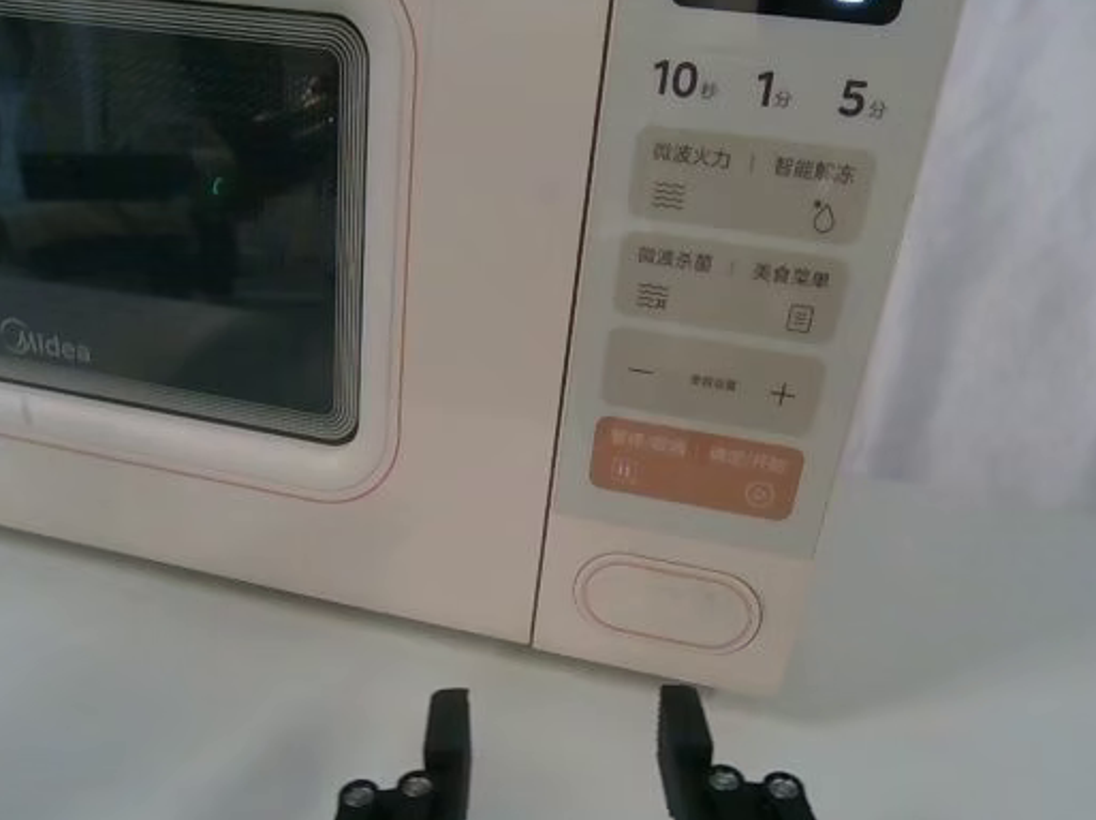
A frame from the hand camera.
At full length, the large cream pill-shaped button at 646,598 measures close to 2.3 inches.
The estimated depth of the microwave at 424,272 from the camera is 9.5 inches.
The depth of the large cream pill-shaped button at 646,598 is 10.4 inches.
